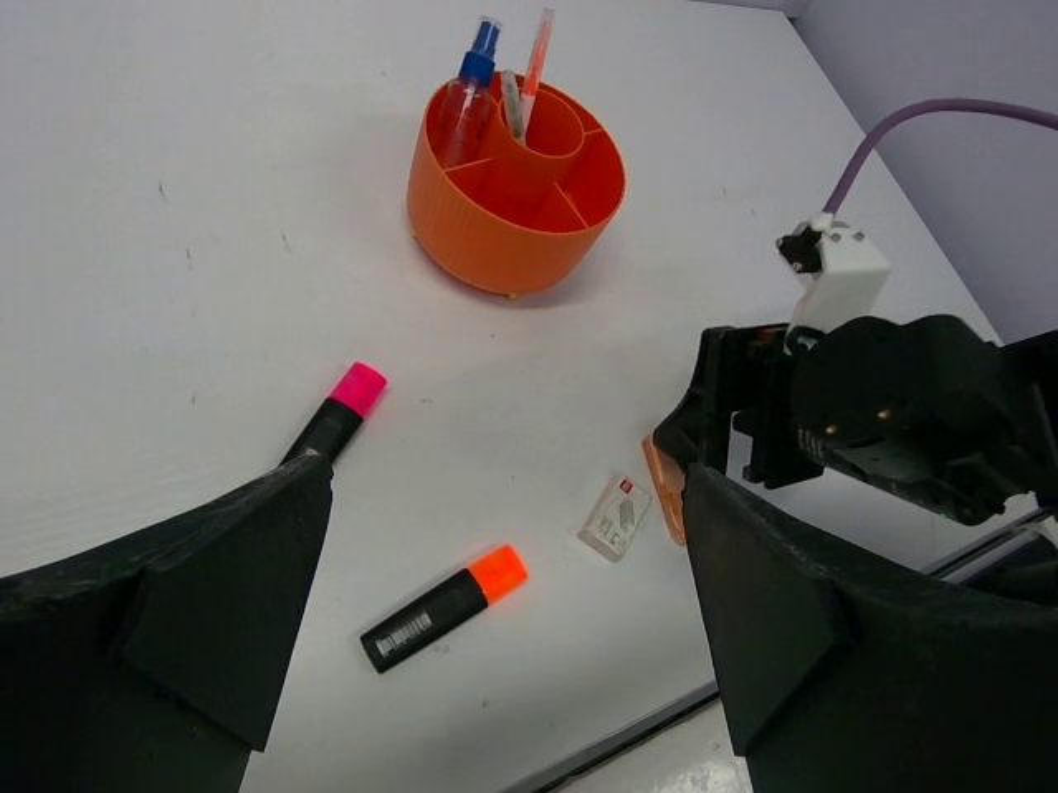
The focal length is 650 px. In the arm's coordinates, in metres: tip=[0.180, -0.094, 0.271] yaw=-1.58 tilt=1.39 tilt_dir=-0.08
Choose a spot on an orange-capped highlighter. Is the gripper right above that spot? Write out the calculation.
Orange-capped highlighter: at (442, 605)
Where the gripper would land: (357, 636)
Offset right in the image: about 0.045 m
Offset up in the image: about 0.018 m
Image right, in the arm's axes = (cos(yaw), sin(yaw)) = (cos(-1.58), sin(-1.58)) = (-0.009, -1.000)
Image up, in the arm's axes = (-sin(yaw), cos(yaw)) = (1.000, -0.009)
Move = offset right * image right + offset up * image up = 0.045 * (-0.009, -1.000) + 0.018 * (1.000, -0.009) = (0.018, -0.045) m
Goal = tip + move = (0.180, -0.094) + (0.018, -0.045) = (0.198, -0.139) m
Length of the move = sqrt(0.018^2 + (-0.045)^2) = 0.048 m
Lined up (within 0.02 m)? 0.048 >= 0.02, so no
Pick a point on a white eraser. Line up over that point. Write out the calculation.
White eraser: at (617, 516)
Where the gripper would land: (357, 636)
Offset right in the image: about 0.161 m
Offset up in the image: about 0.086 m
Image right, in the arm's axes = (cos(yaw), sin(yaw)) = (cos(-1.58), sin(-1.58)) = (-0.009, -1.000)
Image up, in the arm's axes = (-sin(yaw), cos(yaw)) = (1.000, -0.009)
Move = offset right * image right + offset up * image up = 0.161 * (-0.009, -1.000) + 0.086 * (1.000, -0.009) = (0.085, -0.162) m
Goal = tip + move = (0.180, -0.094) + (0.085, -0.162) = (0.265, -0.256) m
Length of the move = sqrt(0.085^2 + (-0.162)^2) = 0.183 m
Lined up before the move (within 0.02 m)? 0.183 >= 0.02, so no
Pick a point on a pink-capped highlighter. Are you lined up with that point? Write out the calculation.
Pink-capped highlighter: at (336, 413)
Where the gripper would land: (357, 636)
Offset right in the image: about -0.032 m
Offset up in the image: about 0.128 m
Image right, in the arm's axes = (cos(yaw), sin(yaw)) = (cos(-1.58), sin(-1.58)) = (-0.009, -1.000)
Image up, in the arm's axes = (-sin(yaw), cos(yaw)) = (1.000, -0.009)
Move = offset right * image right + offset up * image up = -0.032 * (-0.009, -1.000) + 0.128 * (1.000, -0.009) = (0.128, 0.031) m
Goal = tip + move = (0.180, -0.094) + (0.128, 0.031) = (0.308, -0.063) m
Length of the move = sqrt(0.128^2 + 0.031^2) = 0.132 m
Lined up (within 0.02 m)? 0.132 >= 0.02, so no
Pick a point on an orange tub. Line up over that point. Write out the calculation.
Orange tub: at (518, 182)
Where the gripper would land: (357, 636)
Offset right in the image: about 0.059 m
Offset up in the image: about 0.292 m
Image right, in the arm's axes = (cos(yaw), sin(yaw)) = (cos(-1.58), sin(-1.58)) = (-0.009, -1.000)
Image up, in the arm's axes = (-sin(yaw), cos(yaw)) = (1.000, -0.009)
Move = offset right * image right + offset up * image up = 0.059 * (-0.009, -1.000) + 0.292 * (1.000, -0.009) = (0.291, -0.062) m
Goal = tip + move = (0.180, -0.094) + (0.291, -0.062) = (0.471, -0.156) m
Length of the move = sqrt(0.291^2 + (-0.062)^2) = 0.298 m
Lined up before the move (within 0.02 m)? 0.298 >= 0.02, so no
